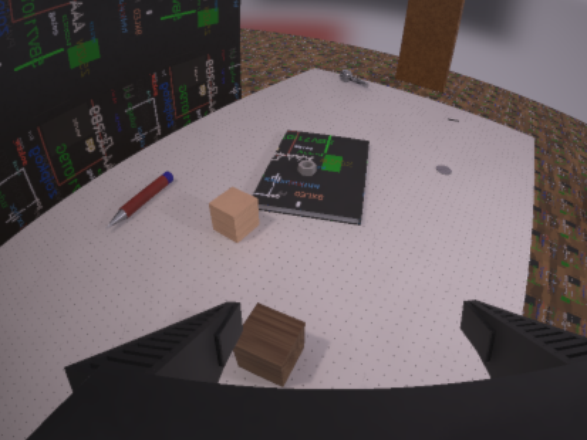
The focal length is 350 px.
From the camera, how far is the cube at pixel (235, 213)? 32.8 cm
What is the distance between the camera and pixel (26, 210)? 56.5 cm
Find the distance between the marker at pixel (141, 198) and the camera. 38.2 cm
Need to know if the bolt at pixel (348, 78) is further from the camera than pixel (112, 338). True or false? true
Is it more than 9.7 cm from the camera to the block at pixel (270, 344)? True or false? true
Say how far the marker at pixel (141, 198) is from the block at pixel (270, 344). 25.1 cm
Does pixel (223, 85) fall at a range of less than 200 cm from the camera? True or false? true
